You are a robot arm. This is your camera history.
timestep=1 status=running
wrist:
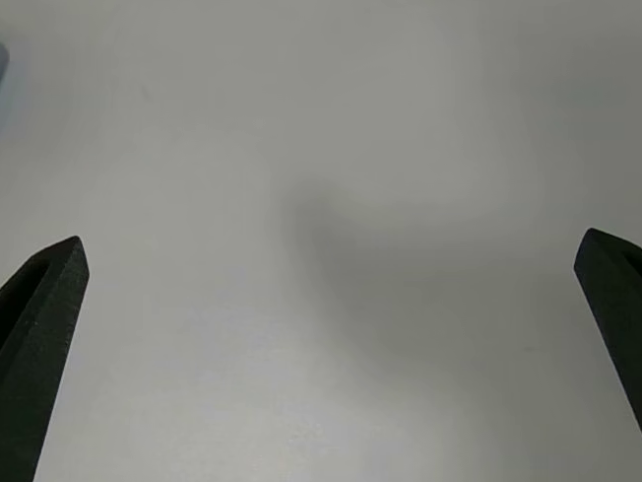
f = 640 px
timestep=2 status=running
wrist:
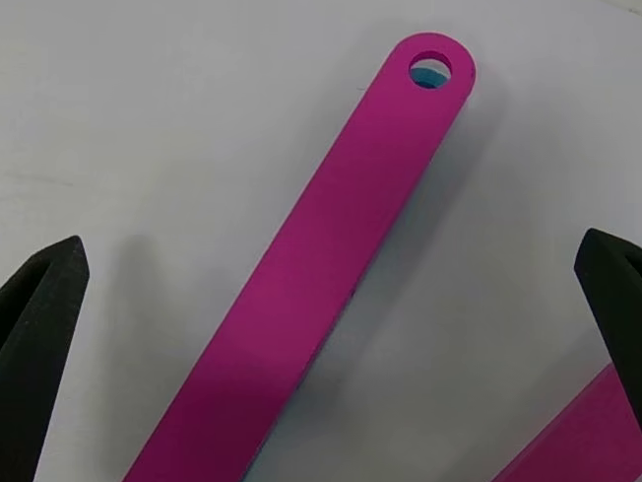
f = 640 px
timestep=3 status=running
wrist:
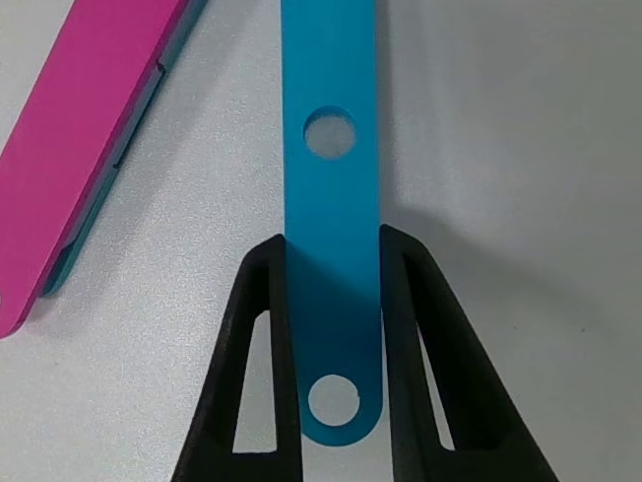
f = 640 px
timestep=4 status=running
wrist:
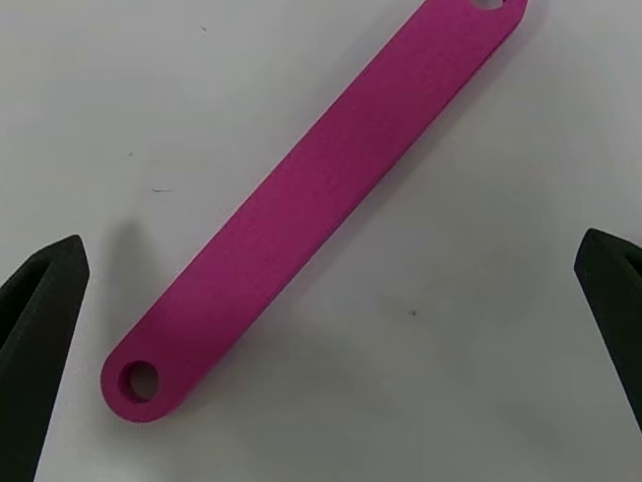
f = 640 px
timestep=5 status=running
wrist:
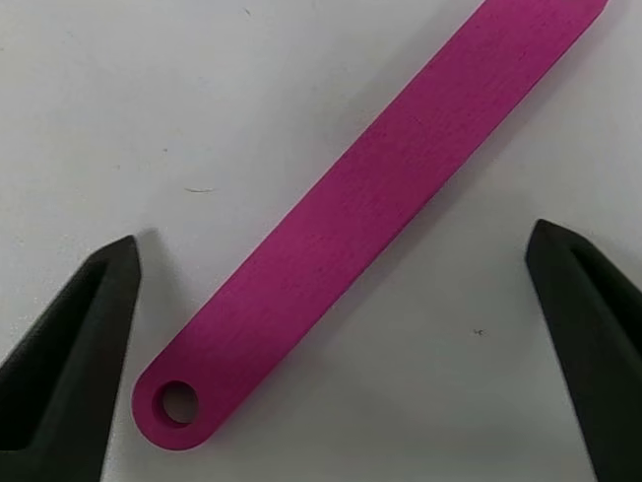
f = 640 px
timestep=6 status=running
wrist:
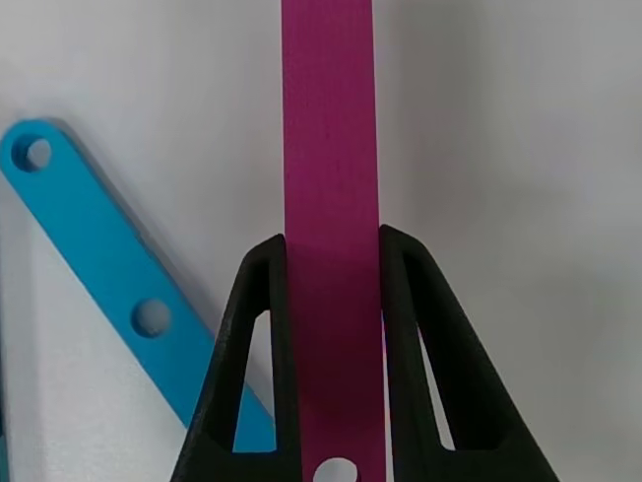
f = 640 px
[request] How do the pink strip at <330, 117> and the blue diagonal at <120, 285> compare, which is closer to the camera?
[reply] It looks like the pink strip is nearer.
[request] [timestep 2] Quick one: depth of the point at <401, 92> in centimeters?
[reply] Roughly 14.7 cm from the viewpoint.
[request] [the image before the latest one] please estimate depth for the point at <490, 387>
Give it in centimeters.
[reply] The camera is 12.4 cm from the point at <490, 387>.
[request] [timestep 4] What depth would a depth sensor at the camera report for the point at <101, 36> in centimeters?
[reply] Looks like 15.2 cm.
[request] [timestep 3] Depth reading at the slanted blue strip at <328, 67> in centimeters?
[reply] I'd estimate 12.5 cm.
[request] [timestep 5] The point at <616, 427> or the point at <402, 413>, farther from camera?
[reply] That would be the point at <402, 413>.
